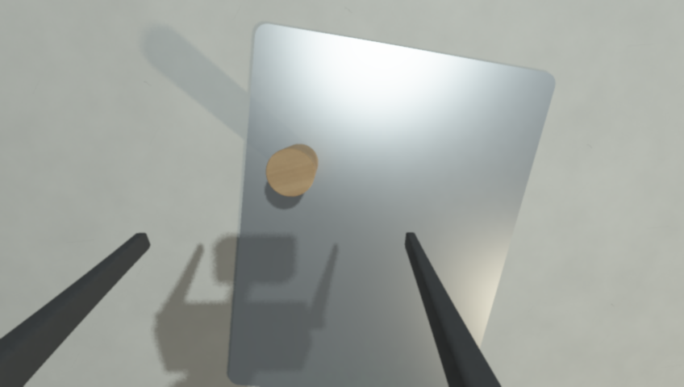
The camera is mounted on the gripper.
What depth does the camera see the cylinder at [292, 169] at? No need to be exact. 18 cm
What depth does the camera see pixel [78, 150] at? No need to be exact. 23 cm
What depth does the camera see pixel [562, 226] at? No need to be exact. 26 cm
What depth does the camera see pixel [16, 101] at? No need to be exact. 22 cm
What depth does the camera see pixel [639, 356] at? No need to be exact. 30 cm
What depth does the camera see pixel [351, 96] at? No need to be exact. 23 cm
